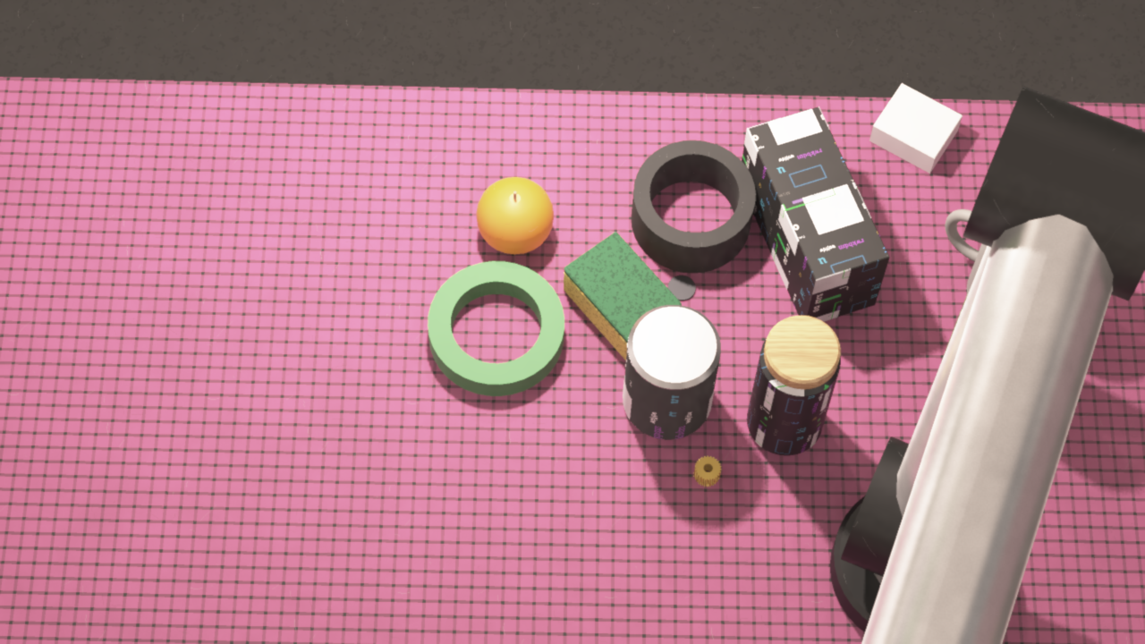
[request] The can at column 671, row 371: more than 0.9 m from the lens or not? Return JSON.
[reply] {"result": true}
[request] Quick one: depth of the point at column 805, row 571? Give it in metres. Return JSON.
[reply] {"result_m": 1.88}
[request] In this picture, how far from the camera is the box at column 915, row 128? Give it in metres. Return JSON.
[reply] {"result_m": 2.03}
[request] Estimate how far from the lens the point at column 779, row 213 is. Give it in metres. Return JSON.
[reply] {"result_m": 1.94}
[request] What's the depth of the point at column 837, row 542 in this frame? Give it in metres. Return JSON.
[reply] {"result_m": 1.85}
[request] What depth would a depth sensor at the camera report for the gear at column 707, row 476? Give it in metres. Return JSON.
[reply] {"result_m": 1.90}
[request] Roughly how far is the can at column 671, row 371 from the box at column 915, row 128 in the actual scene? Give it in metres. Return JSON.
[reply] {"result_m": 0.36}
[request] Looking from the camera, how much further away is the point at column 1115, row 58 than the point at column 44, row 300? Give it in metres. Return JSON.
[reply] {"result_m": 0.98}
